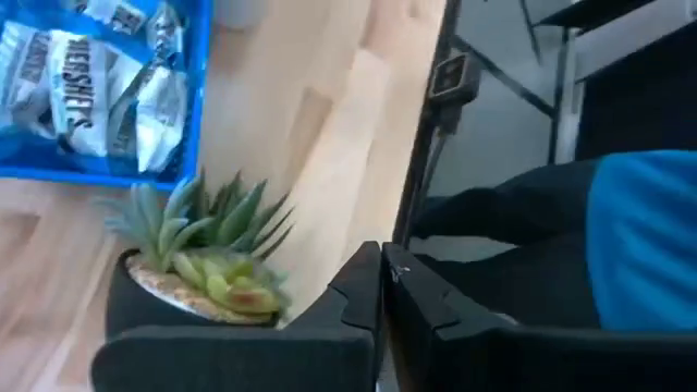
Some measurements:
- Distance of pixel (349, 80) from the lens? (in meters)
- 0.349 m
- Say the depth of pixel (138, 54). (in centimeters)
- 22.2 cm
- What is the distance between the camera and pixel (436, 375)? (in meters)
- 0.060 m
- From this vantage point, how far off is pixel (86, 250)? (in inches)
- 9.3 in
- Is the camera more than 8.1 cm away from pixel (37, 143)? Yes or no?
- yes
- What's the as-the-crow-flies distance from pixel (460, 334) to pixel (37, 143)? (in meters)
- 0.250 m
